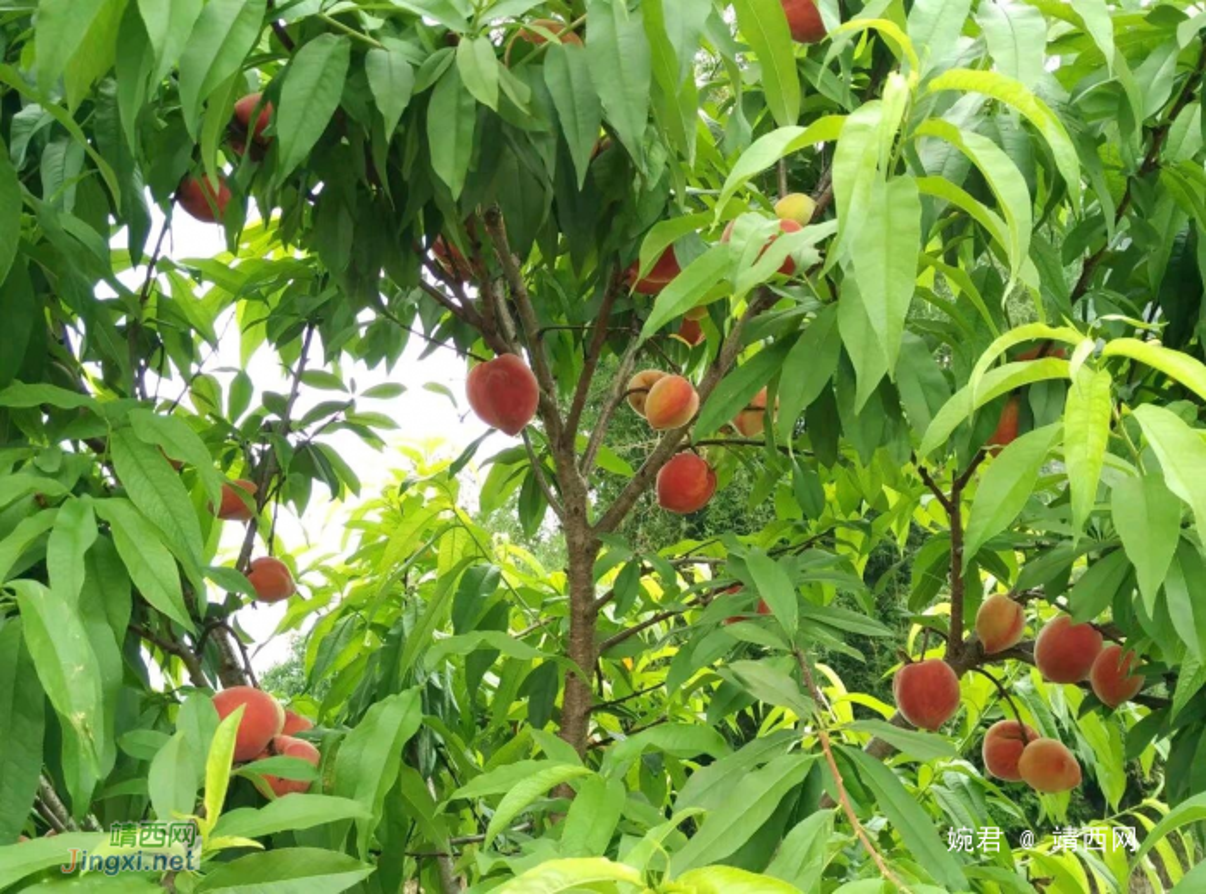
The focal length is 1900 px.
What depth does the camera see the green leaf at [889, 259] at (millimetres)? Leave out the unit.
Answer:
1099
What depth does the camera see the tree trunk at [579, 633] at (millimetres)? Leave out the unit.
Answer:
1689
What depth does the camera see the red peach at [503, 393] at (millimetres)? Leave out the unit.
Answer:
1725
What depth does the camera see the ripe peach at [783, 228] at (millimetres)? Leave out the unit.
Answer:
1422
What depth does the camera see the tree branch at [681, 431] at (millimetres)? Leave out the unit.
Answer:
1632
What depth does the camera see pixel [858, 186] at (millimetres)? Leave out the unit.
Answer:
1083
